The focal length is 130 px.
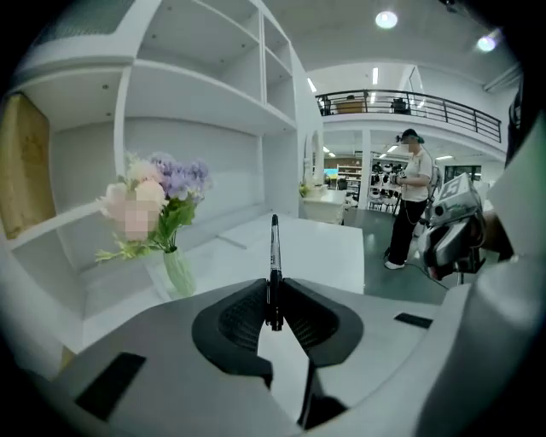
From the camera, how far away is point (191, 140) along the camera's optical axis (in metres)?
0.430

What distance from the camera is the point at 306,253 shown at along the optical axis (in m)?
0.438

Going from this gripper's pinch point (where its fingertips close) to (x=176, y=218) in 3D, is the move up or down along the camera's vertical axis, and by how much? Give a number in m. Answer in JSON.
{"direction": "up", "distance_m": 0.052}

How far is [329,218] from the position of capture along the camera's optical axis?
4.387 feet

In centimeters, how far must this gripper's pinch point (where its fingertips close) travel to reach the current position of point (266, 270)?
28.0

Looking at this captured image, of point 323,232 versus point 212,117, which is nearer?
point 212,117

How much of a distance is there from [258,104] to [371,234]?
9.233ft

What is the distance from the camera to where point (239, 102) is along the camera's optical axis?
1.115 ft

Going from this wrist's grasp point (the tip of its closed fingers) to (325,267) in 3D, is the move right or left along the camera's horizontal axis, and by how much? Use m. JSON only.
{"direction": "right", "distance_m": 0.155}

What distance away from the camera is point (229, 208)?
0.662m

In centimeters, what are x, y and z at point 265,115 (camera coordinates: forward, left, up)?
(45.9, 2.7, 42.9)

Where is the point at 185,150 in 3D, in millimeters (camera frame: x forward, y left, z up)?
(422, 345, 266)

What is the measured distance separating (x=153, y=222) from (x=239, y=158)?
0.629 meters

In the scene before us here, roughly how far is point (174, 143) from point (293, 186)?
25.09 inches

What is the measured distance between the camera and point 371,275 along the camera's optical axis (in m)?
1.251

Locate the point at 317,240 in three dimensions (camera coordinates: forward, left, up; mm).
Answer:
(526, -194, -97)

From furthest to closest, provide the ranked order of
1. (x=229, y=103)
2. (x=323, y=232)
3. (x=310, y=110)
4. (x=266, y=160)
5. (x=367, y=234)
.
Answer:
(x=367, y=234)
(x=310, y=110)
(x=266, y=160)
(x=323, y=232)
(x=229, y=103)

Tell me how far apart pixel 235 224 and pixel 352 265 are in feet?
1.897

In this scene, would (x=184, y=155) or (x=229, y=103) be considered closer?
(x=229, y=103)

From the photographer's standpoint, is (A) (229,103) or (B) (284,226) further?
(B) (284,226)

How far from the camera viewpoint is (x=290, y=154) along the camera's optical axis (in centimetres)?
70.8

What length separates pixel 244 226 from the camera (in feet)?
2.197

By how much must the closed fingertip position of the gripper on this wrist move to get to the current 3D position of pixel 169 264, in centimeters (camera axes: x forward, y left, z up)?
(11.5, 23.0, -4.8)

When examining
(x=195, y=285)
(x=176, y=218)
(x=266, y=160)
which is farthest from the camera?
(x=266, y=160)

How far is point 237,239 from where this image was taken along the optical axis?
53.6 centimetres

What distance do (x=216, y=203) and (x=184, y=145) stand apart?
29.3cm

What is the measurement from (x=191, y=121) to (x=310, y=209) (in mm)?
1308
